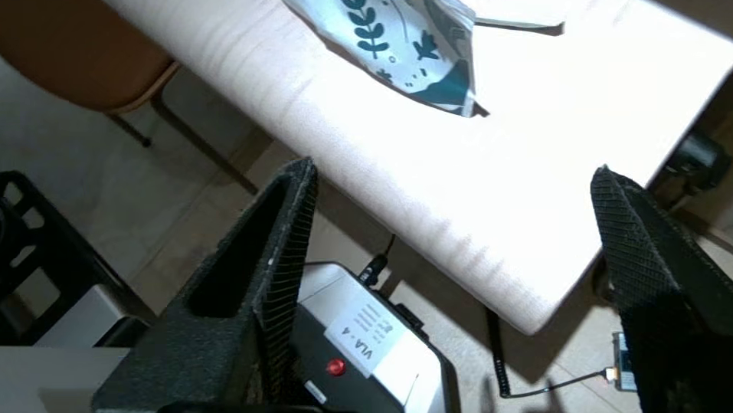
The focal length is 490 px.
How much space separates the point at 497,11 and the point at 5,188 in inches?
24.37

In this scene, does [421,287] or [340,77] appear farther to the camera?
[421,287]

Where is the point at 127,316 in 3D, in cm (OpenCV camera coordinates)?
(-25.1, 11.5, 54.9)

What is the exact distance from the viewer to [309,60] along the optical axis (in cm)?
36.4

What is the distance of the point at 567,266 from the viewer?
271 mm

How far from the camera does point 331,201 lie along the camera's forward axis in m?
1.13

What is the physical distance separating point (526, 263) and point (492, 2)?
18.8cm

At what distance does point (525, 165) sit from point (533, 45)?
8.7cm

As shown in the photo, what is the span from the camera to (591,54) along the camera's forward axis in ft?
1.00

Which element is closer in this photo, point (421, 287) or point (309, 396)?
point (309, 396)

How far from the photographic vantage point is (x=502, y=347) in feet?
2.98

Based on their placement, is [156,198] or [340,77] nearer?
[340,77]

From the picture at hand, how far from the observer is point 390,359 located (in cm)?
76.0

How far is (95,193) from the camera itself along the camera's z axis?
54.73 inches

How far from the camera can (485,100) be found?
0.32 metres

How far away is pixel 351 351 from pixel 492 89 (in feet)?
1.84

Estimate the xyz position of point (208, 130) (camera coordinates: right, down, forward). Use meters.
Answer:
(-0.391, -0.192, 1.270)
